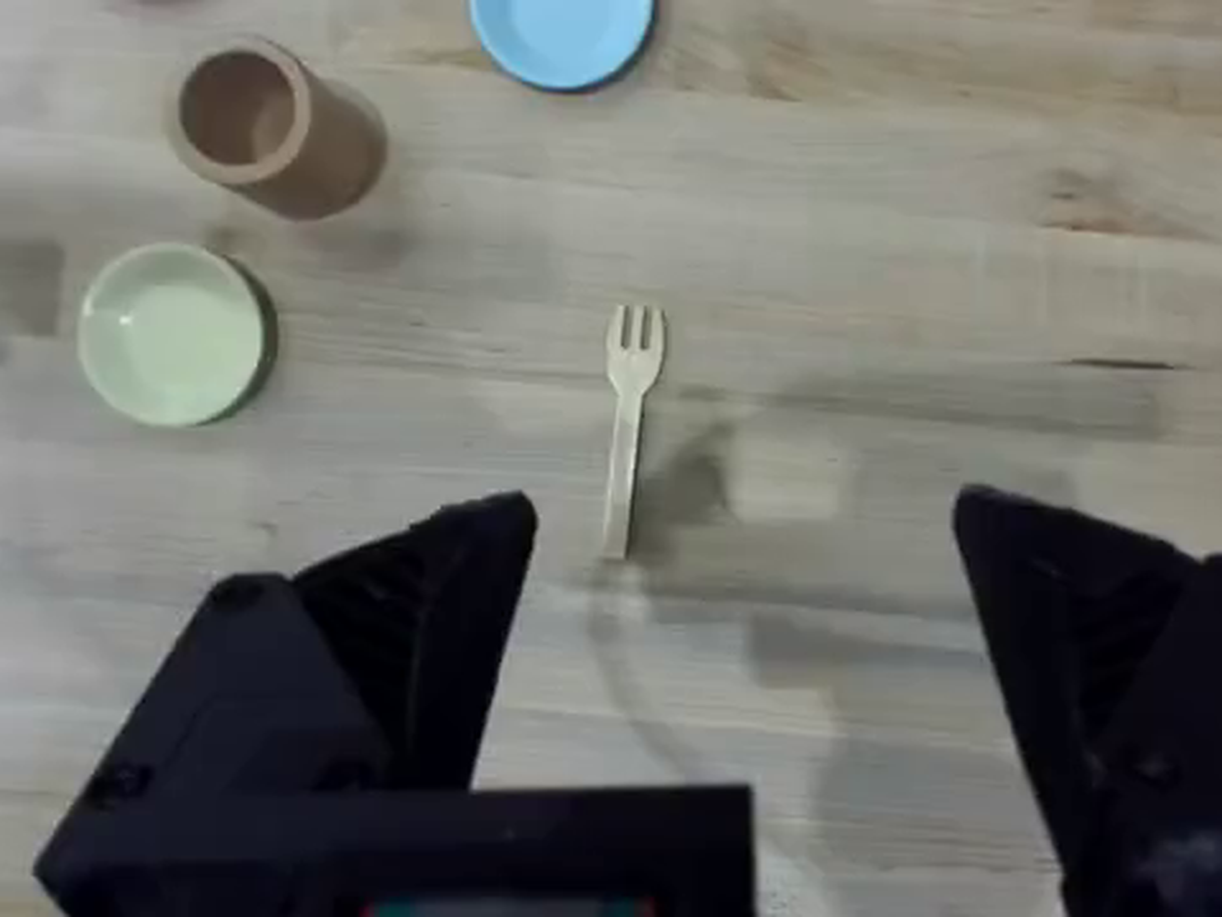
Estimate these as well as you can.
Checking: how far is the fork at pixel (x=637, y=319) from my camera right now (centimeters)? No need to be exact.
41
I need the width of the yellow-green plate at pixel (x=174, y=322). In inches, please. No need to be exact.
3
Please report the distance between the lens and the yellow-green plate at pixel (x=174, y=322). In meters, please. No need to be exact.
0.41
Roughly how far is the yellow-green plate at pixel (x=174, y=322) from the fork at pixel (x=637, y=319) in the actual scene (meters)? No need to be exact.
0.20
